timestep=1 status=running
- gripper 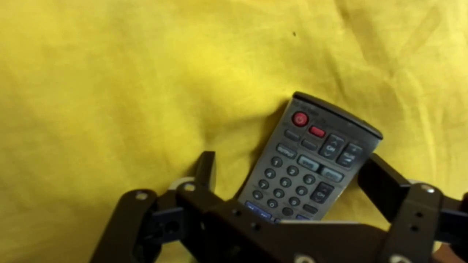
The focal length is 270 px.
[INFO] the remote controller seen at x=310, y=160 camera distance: 146 millimeters
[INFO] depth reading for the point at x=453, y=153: 170 millimeters
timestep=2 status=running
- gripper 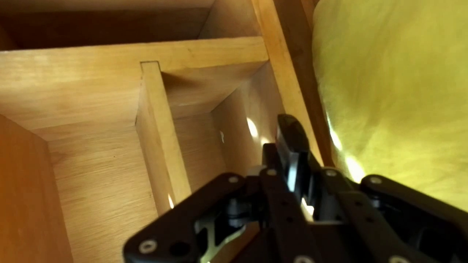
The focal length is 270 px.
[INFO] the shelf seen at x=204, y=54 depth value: 164 millimeters
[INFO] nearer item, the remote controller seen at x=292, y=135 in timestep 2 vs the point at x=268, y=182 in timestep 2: The point at x=268, y=182 in timestep 2
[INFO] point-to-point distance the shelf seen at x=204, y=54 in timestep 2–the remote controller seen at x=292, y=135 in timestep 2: 73 millimeters
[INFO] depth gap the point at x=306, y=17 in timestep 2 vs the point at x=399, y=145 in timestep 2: 175 millimeters
